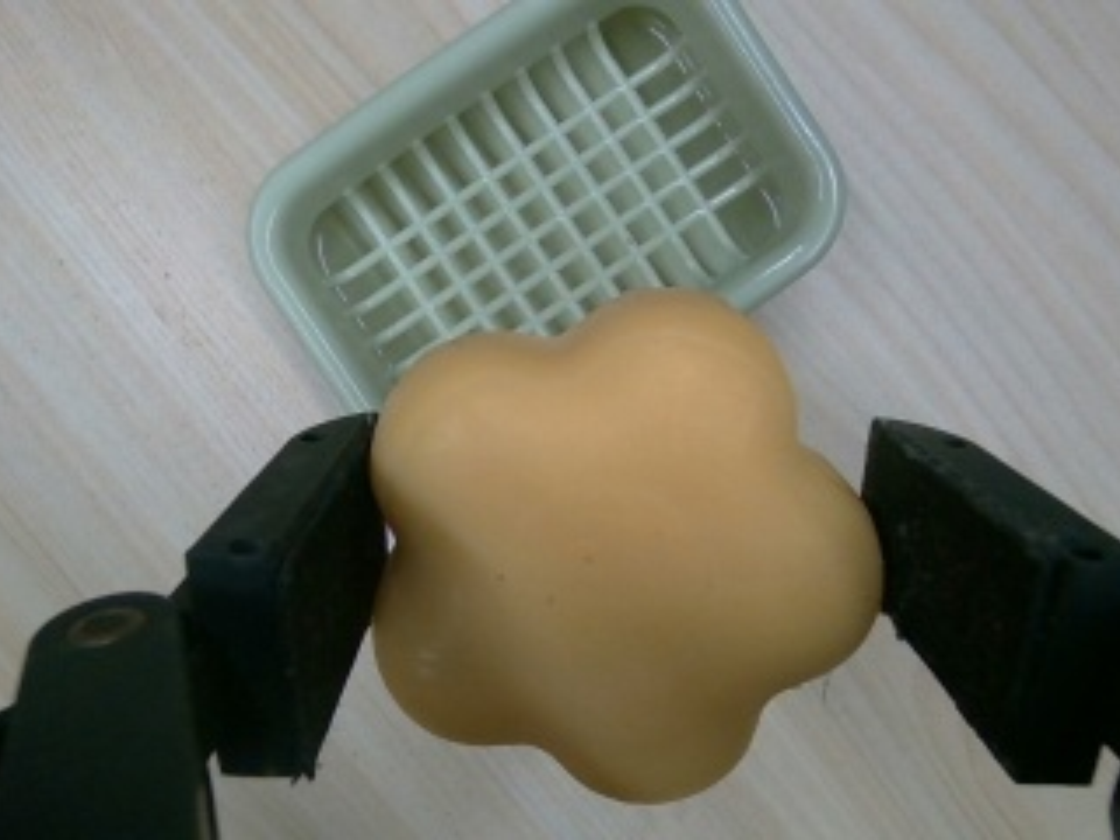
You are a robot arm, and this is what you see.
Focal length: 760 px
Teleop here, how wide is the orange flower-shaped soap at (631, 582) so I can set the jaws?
~5.4 centimetres
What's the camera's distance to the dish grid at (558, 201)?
~18.4 centimetres
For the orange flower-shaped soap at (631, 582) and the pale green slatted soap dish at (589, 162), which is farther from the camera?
the pale green slatted soap dish
